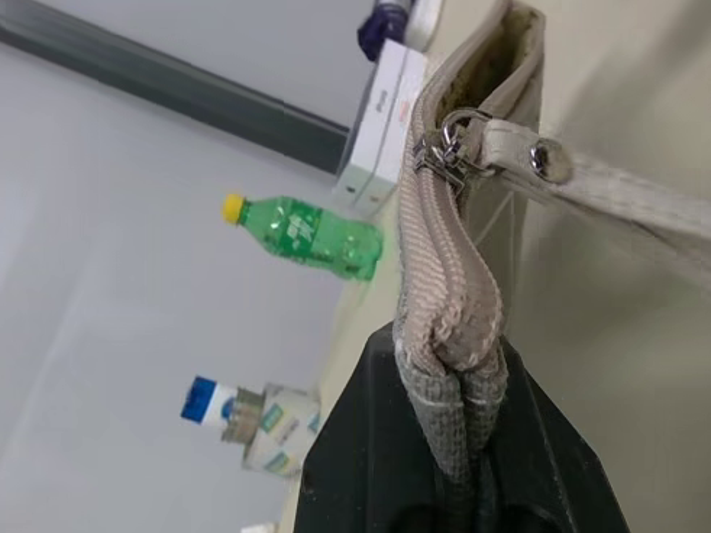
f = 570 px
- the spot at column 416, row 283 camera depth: 6.7 centimeters
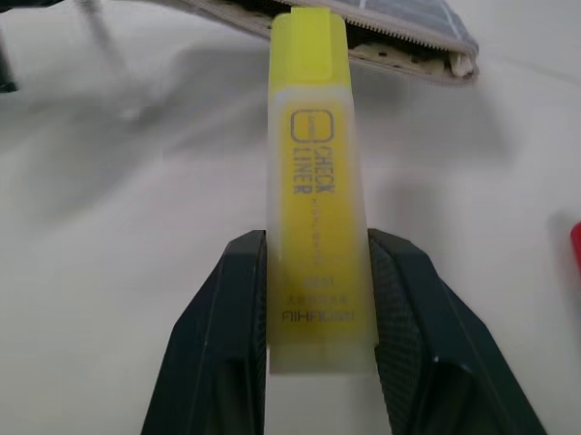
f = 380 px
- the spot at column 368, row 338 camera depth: 7.8 centimeters
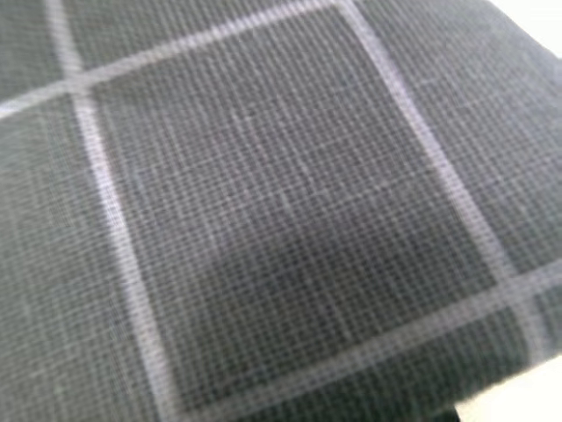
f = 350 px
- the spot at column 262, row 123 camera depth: 6.8 centimeters
